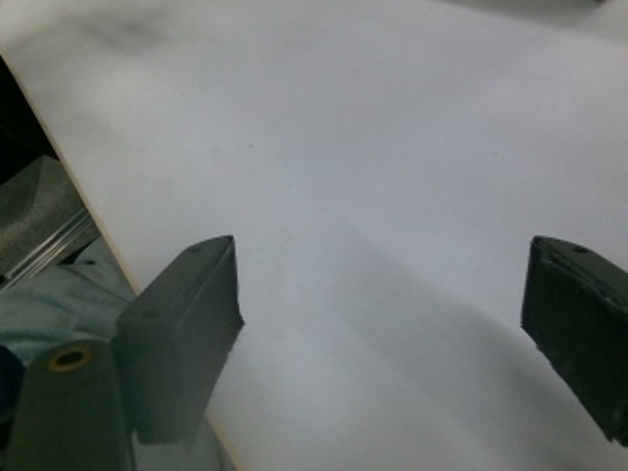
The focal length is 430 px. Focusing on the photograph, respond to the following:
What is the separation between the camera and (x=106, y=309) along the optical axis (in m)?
0.298

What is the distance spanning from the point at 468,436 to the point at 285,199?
112 millimetres

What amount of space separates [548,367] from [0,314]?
36.2 centimetres

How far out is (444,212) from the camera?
5.99 inches

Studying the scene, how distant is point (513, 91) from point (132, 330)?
0.167 metres

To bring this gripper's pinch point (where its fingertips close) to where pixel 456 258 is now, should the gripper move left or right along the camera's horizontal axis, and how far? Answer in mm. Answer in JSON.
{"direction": "right", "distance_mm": 32}

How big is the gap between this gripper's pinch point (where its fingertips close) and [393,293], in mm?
36

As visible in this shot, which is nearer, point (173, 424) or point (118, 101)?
point (173, 424)

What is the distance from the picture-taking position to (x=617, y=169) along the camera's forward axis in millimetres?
137

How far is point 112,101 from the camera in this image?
0.278 meters

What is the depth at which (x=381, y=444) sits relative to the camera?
12.1cm

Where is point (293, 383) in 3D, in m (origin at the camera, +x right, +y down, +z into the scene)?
(-0.006, 0.048, 0.140)

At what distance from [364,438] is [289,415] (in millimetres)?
25

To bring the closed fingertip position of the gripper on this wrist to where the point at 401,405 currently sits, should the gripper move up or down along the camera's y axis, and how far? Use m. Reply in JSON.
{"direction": "down", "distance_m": 0.044}

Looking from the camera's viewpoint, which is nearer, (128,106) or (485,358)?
(485,358)

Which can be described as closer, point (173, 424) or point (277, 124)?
point (173, 424)

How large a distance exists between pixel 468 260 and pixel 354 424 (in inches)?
2.52

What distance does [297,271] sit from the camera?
0.162m

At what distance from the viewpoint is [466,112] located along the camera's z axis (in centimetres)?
17.3

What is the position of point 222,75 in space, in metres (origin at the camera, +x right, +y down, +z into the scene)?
(-0.052, -0.092, 0.249)

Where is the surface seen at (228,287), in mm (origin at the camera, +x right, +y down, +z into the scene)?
(-19, 12, 98)

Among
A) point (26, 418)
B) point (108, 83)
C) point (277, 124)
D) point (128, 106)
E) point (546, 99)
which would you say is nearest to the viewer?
point (26, 418)

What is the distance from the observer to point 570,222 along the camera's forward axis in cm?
13.4

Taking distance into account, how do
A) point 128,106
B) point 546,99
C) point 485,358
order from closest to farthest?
point 485,358
point 546,99
point 128,106

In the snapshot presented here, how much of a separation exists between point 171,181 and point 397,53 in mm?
127

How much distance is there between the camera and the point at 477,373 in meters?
0.121

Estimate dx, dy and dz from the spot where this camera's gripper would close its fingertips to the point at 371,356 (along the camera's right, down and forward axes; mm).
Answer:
(2, 32, 24)
